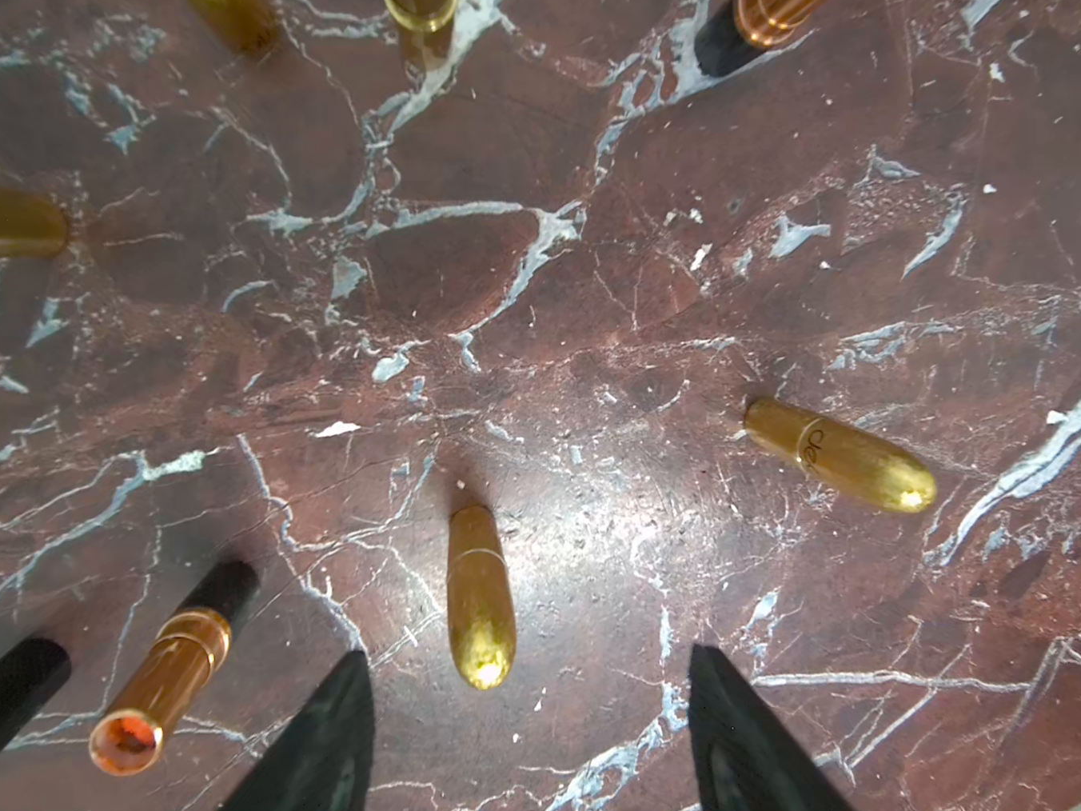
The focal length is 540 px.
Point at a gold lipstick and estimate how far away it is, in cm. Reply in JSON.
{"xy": [480, 593], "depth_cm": 14.8}
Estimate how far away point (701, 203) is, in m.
0.197
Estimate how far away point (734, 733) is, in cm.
7.4
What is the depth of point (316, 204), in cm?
17.7
